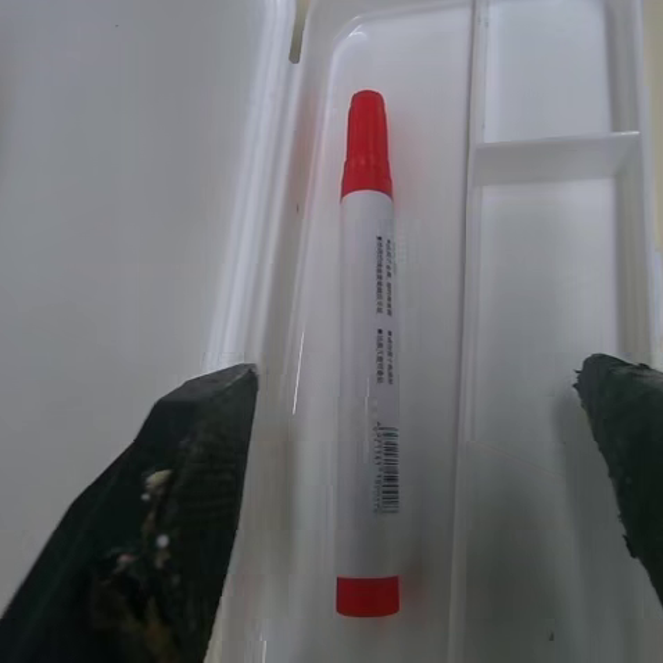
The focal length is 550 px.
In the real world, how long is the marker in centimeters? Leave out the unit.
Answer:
13.4
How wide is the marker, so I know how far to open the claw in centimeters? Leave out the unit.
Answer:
1.3
